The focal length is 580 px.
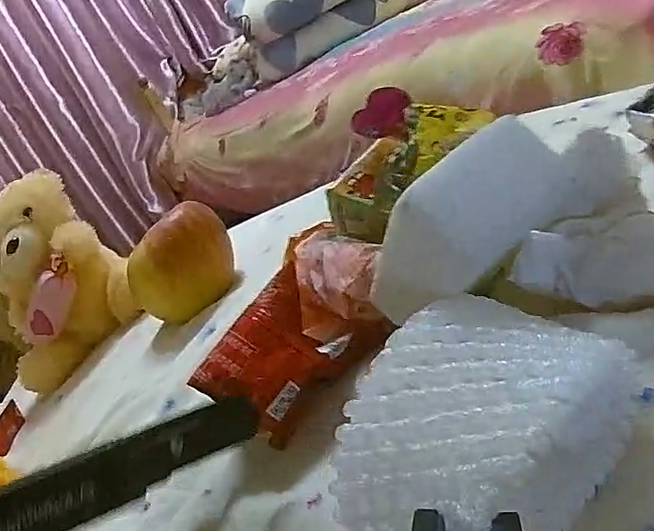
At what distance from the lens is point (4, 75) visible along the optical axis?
212.2cm

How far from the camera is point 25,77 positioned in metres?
2.165

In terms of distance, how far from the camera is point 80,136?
7.522ft

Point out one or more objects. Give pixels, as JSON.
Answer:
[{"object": "white foam net", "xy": [485, 410]}]

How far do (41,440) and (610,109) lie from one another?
1.721 feet

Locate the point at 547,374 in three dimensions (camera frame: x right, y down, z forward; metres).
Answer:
(0.044, 0.022, 0.110)

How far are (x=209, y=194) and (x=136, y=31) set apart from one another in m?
1.130

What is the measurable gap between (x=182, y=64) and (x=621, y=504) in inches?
103.24

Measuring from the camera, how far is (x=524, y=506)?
9.5cm

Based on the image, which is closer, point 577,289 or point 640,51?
point 577,289

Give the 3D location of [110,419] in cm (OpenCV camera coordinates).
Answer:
(-16.1, 10.2, 39.5)

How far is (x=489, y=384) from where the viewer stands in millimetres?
112

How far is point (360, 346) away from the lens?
9.94 inches

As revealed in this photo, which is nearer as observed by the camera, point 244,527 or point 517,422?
point 517,422

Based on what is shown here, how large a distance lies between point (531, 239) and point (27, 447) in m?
0.498

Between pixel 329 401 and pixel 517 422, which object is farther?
pixel 329 401

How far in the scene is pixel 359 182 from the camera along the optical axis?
0.268m

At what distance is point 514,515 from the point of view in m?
0.090
